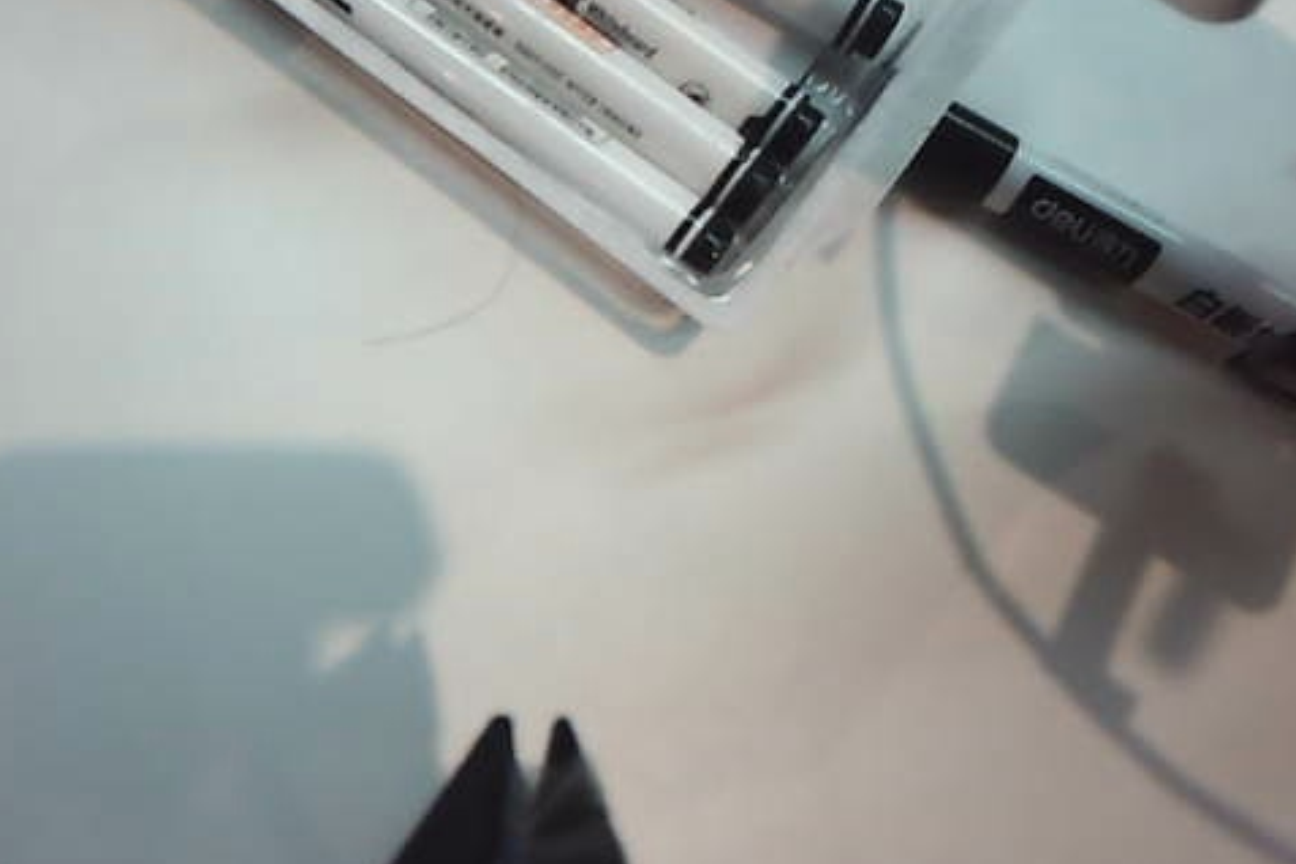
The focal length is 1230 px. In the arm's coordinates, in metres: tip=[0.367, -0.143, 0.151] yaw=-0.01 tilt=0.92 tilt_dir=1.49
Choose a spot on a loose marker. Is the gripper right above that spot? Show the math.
Loose marker: pixel (1031, 196)
Spot straight below the gripper: (505, 790)
Gap right in the image ≈ 0.093 m
Gap up in the image ≈ 0.108 m
Image right, in the arm's axes = (cos(yaw), sin(yaw)) = (cos(-0.01), sin(-0.01)) = (1.000, -0.010)
Image up, in the arm's axes = (-sin(yaw), cos(yaw)) = (0.010, 1.000)
Move = gap right × image right + gap up × image up = 0.093 × (1.000, -0.010) + 0.108 × (0.010, 1.000) = (0.094, 0.107) m
New position = tip + move = (0.367, -0.143) + (0.094, 0.107) = (0.461, -0.036) m
Length of the move = √(0.094² + 0.107²) = 0.142 m
Lined up (within 0.02 m)? 0.142 ≥ 0.02, so no
